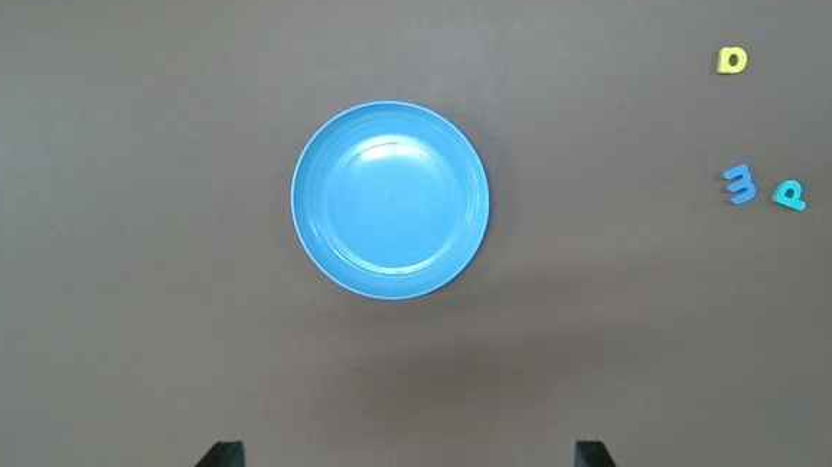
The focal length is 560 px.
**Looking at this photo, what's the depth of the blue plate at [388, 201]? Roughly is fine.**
0.57m

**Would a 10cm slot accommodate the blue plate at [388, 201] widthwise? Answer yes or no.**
no

